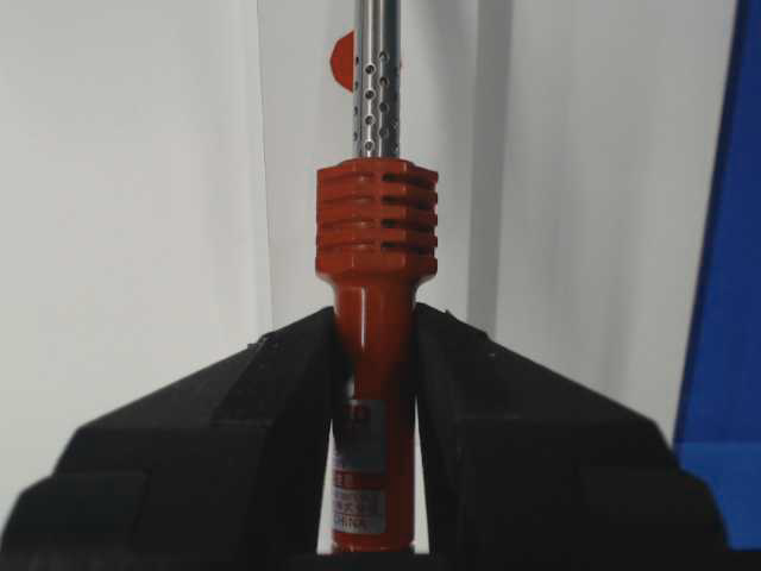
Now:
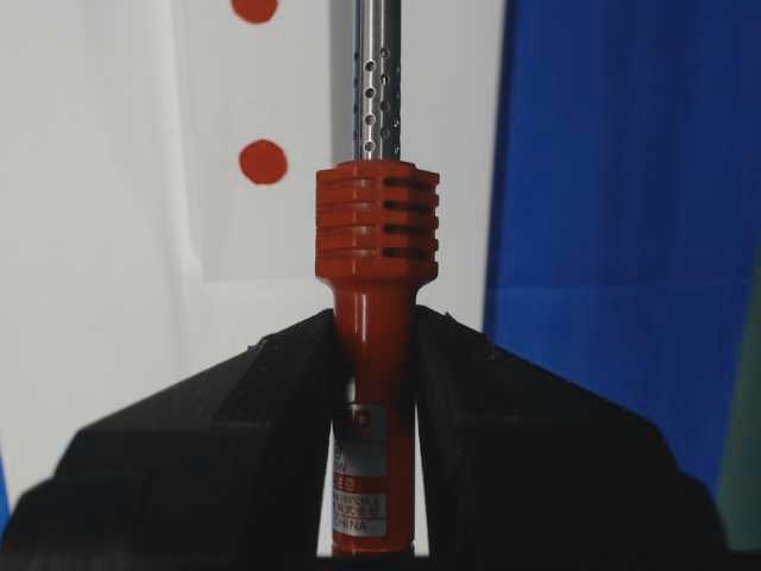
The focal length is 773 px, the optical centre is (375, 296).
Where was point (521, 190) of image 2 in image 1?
[733, 314]
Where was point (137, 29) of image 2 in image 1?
[194, 88]
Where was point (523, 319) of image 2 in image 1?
[719, 485]
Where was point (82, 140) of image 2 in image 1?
[116, 242]
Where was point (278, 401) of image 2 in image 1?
on the gripper
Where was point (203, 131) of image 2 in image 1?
[284, 234]
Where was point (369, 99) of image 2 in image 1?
moved
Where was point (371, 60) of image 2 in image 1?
moved
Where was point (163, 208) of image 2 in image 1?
[225, 333]
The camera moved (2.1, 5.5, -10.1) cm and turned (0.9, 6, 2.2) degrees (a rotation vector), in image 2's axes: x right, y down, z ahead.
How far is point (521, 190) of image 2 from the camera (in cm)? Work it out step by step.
Same point in image 1: (733, 314)
Lens distortion: small
With the camera's turn undone = (733, 314) rotated by (-0.9, -6, -2.2) degrees = (640, 313)
Disparity in y = 313 - 190 = 123 px
Pixels from centre = 313 - 296 = 17 px
Depth = (focal length * move down - pixels from centre * move ahead) / disparity = (773 * 5.5 - 17 * (-10.1)) / 123 = (4251.5 - (-171.7)) / 123 = 4423.2 / 123 = 36.0 cm
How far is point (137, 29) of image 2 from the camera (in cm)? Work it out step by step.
Same point in image 1: (194, 88)
Lens distortion: small
With the camera's turn undone = (194, 88) rotated by (-0.9, -6, -2.2) degrees = (99, 104)
Disparity in y = 104 - 29 = 75 px
Pixels from centre = 104 - 296 = -192 px
Depth = (focal length * move down - pixels from centre * move ahead) / disparity = (773 * 5.5 - (-192) * (-10.1)) / 75 = (4251.5 - 1939.2) / 75 = 2312.3 / 75 = 30.8 cm
